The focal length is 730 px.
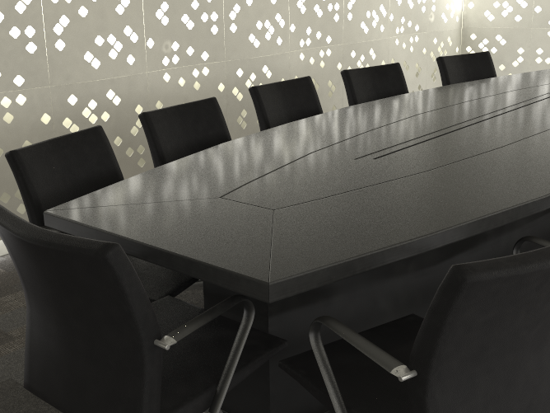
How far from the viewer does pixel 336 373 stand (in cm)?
156

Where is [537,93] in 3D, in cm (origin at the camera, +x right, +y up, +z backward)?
(119, 51, -339)

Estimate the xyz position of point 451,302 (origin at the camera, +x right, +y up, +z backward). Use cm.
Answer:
(27, -15, -116)

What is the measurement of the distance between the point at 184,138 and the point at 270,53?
1899mm

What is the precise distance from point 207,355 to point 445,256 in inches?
33.1

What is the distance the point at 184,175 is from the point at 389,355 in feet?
3.22

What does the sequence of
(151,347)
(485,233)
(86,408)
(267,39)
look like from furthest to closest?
(267,39) → (485,233) → (86,408) → (151,347)

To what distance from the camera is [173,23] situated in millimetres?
3836

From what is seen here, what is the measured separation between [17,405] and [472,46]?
5.26 metres

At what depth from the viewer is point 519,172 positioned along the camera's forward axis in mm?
2056

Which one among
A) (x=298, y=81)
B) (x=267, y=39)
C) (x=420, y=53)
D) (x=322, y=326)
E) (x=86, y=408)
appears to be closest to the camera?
(x=86, y=408)

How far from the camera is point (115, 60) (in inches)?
140

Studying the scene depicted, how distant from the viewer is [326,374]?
1.43 m

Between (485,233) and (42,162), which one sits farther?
(485,233)

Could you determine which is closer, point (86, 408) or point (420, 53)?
point (86, 408)

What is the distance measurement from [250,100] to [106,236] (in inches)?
113

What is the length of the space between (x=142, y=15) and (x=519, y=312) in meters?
2.88

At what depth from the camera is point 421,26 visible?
231 inches

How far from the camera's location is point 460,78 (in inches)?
164

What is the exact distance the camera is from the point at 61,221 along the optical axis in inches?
68.4

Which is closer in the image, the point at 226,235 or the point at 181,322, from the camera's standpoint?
the point at 226,235

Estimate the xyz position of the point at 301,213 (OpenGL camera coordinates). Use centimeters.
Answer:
(6, -2, -173)

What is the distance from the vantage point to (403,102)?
3240 millimetres
